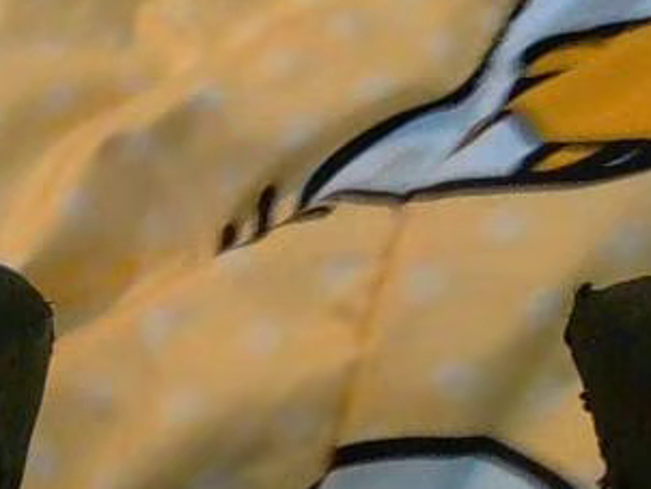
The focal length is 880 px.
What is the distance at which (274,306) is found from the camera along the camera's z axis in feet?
0.76

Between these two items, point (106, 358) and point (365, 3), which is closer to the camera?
point (106, 358)

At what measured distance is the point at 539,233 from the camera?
0.24 meters

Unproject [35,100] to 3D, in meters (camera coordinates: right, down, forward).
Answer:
(-0.092, -0.045, 0.267)

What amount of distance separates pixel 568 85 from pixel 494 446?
0.12 metres

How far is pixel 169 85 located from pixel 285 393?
112 millimetres

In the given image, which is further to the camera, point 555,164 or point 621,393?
point 555,164

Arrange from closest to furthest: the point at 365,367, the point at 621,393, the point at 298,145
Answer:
the point at 621,393 < the point at 365,367 < the point at 298,145

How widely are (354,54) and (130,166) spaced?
0.08 m

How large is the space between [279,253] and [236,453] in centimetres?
5.5

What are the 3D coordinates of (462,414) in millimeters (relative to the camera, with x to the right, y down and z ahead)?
(33, 42, 220)

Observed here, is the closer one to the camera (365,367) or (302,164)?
(365,367)

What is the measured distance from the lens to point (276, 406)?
0.724ft

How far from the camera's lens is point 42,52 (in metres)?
0.28

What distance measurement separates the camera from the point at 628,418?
9.7cm

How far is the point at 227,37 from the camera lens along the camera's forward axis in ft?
0.98

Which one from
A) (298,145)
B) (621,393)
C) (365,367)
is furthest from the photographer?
(298,145)

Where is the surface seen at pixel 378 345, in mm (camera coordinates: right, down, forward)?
(13, 26, 221)

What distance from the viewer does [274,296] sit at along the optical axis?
232 millimetres

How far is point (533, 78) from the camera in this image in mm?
288

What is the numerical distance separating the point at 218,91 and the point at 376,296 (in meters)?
0.09

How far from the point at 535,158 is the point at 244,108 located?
8.8 cm

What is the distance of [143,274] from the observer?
0.829 ft
